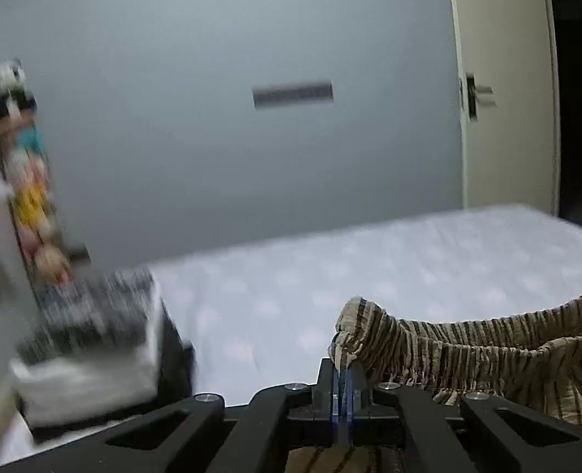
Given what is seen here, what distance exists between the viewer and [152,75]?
77.48 inches

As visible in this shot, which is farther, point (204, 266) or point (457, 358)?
point (204, 266)

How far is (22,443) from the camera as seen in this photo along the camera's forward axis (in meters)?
0.562

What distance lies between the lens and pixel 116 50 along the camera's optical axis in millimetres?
1893

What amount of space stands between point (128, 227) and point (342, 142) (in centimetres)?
127.8

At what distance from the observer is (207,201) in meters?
2.175

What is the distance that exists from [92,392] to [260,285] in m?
0.602

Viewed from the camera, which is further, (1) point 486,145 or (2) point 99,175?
(1) point 486,145

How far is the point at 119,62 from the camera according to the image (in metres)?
1.913

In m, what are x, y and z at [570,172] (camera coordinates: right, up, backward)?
(2.270, 0.579, -2.745)

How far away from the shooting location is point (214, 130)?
6.887ft

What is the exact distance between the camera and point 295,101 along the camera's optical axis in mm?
2144

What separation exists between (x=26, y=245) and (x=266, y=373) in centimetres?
185.1

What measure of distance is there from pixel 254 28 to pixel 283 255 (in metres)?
1.390

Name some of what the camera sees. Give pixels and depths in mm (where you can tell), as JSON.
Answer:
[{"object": "bed", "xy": [342, 267], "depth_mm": 1156}, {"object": "striped shorts", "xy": [533, 344]}]

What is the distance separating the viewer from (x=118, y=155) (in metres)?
2.034

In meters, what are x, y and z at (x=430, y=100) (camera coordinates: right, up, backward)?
(0.808, 0.822, -2.227)

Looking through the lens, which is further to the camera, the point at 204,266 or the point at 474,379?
the point at 204,266
